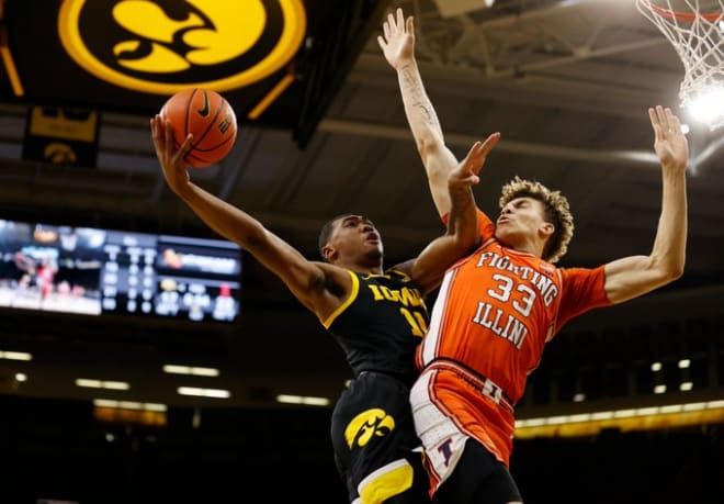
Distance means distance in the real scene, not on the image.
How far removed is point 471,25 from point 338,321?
682 cm

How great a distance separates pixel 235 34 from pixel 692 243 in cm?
1048

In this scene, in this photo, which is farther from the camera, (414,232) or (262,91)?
(414,232)

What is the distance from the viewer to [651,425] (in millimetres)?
16453

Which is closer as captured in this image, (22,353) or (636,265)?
(636,265)

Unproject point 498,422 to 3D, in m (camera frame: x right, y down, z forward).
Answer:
(0.48, 0.60, 3.90)

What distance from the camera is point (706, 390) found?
1588cm

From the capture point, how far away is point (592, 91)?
11.9 metres

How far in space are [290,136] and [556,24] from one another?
3.62 metres

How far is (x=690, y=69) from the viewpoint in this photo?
5969 millimetres

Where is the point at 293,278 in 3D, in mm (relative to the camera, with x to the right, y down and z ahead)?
(-261, 100, 4203)

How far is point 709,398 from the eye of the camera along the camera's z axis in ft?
52.0

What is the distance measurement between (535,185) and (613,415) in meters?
12.8

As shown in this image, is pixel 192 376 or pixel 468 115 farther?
pixel 192 376

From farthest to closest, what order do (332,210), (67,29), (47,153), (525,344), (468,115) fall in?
(332,210) > (468,115) > (47,153) > (67,29) > (525,344)

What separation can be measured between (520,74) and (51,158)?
4676 mm

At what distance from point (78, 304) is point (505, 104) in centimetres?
529

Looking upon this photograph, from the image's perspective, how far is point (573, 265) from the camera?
1659 centimetres

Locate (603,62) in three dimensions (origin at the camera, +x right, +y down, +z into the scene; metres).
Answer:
(2.55, -2.00, 11.64)

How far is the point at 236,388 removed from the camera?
713 inches

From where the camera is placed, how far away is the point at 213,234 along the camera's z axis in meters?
12.9

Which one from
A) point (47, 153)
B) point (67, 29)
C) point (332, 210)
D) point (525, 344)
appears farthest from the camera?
point (332, 210)

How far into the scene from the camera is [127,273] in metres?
11.5
